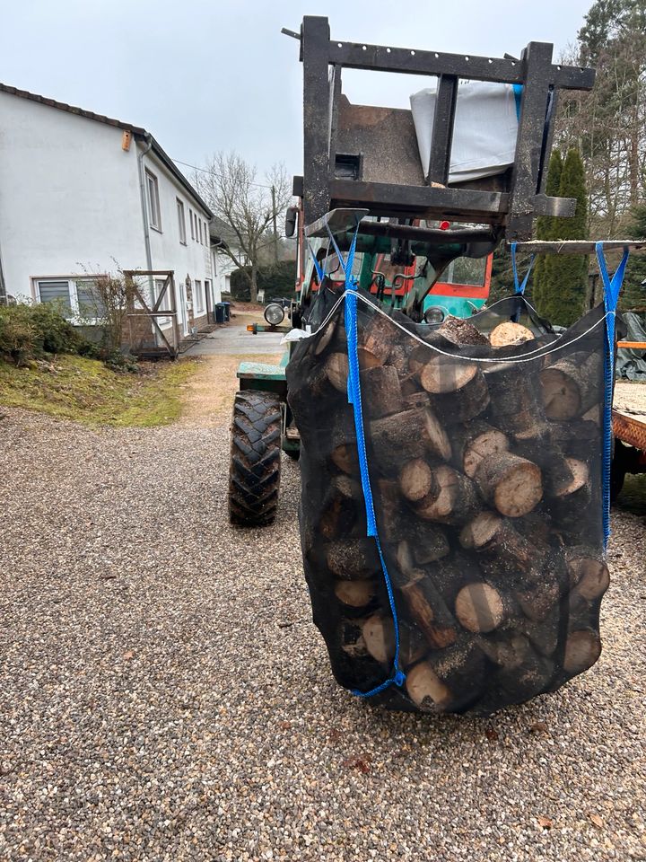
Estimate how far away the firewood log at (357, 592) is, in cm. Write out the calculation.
Opposite edges: (335, 594), (374, 594)
Real size ≈ 15.1 cm
Size in the image = 374 - 335 = 39 px
Focal length ≈ 560 px
Distance = focal length * real size / size in the image = 560 * 15.1 / 39 = 216.8 cm
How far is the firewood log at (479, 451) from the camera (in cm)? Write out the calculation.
Opposite edges: (461, 469), (506, 436)
Real size ≈ 19.1 cm
Size in the image = sqrt((506 - 461)^2 + (469 - 436)^2) = 56 px
Distance = focal length * real size / size in the image = 560 * 19.1 / 56 = 191.0 cm
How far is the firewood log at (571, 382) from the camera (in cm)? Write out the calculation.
Opposite edges: (571, 353), (571, 419)
Real size ≈ 23.6 cm
Size in the image = 419 - 353 = 66 px
Distance = focal length * real size / size in the image = 560 * 23.6 / 66 = 200.2 cm
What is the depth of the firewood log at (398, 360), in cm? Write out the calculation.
Opposite edges: (399, 344), (399, 377)
Real size ≈ 11.4 cm
Size in the image = 377 - 344 = 33 px
Distance = focal length * real size / size in the image = 560 * 11.4 / 33 = 193.5 cm
